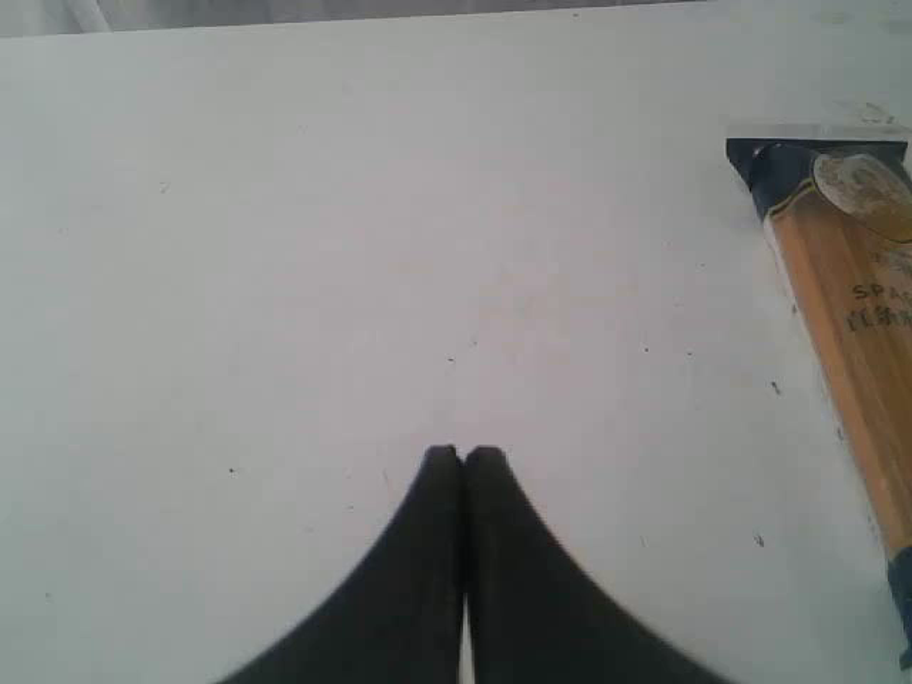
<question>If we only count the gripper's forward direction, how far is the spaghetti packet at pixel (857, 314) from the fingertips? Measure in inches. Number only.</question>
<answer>7.0</answer>
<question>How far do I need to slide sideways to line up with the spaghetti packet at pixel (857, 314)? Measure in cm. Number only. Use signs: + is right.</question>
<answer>16.9</answer>
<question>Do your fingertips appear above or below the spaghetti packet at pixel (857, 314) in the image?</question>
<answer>below</answer>
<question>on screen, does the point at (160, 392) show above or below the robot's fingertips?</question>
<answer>above</answer>
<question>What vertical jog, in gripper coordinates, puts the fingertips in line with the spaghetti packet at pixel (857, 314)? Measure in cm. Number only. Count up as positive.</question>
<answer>-3.4</answer>
